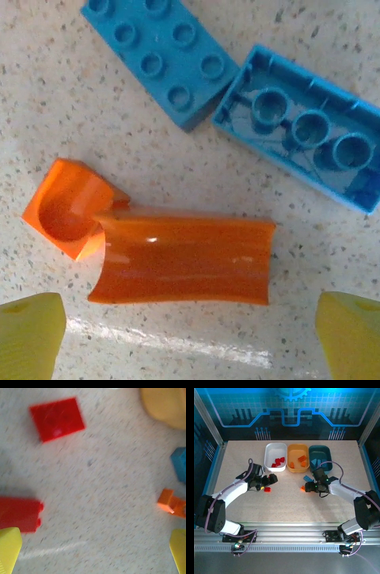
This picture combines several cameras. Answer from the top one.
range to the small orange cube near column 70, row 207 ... 0.13 m
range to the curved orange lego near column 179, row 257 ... 0.12 m
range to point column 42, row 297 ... 0.08 m
